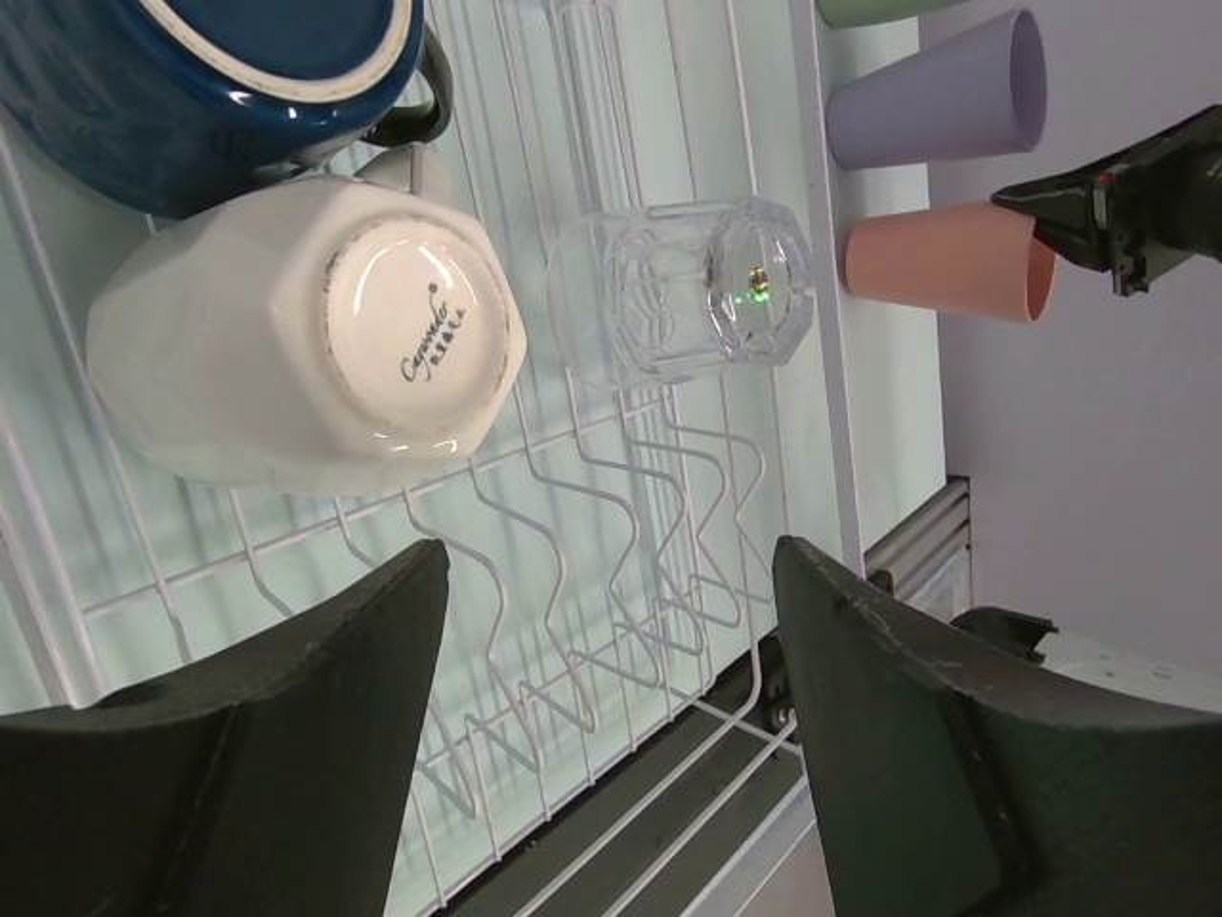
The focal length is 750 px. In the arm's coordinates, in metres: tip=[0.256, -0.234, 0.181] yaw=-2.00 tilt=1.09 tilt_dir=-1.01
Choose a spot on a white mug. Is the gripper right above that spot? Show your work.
White mug: pixel (316, 335)
Spot straight below the gripper: (270, 499)
Gap right in the picture ~ -0.042 m (as if seen from straight overhead; perspective puts the point's pixel right of the landing spot)
Gap up in the picture ~ 0.044 m
Picture right, in the arm's axes = (cos(yaw), sin(yaw)) = (cos(-2.00), sin(-2.00)) = (-0.416, -0.909)
Picture up, in the arm's axes = (-sin(yaw), cos(yaw)) = (0.909, -0.416)
Move = gap right * picture right + gap up * picture up = -0.042 * (-0.416, -0.909) + 0.044 * (0.909, -0.416) = (0.057, 0.020) m
New position = tip + move = (0.256, -0.234) + (0.057, 0.020) = (0.313, -0.214) m
Distance to move = sqrt(0.057**2 + 0.020**2) = 0.060 m
Lined up (within 0.02 m)? 0.060 >= 0.02, so no
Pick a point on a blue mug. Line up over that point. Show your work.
Blue mug: pixel (180, 106)
Spot straight below the gripper: (270, 499)
Gap right in the picture ~ -0.054 m
Gap up in the picture ~ 0.095 m
Picture right, in the arm's axes = (cos(yaw), sin(yaw)) = (cos(-2.00), sin(-2.00)) = (-0.416, -0.909)
Picture up, in the arm's axes = (-sin(yaw), cos(yaw)) = (0.909, -0.416)
Move = gap right * picture right + gap up * picture up = -0.054 * (-0.416, -0.909) + 0.095 * (0.909, -0.416) = (0.109, 0.010) m
New position = tip + move = (0.256, -0.234) + (0.109, 0.010) = (0.365, -0.224) m
Distance to move = sqrt(0.109**2 + 0.010**2) = 0.109 m
Lined up before moving (within 0.02 m)? 0.109 >= 0.02, so no
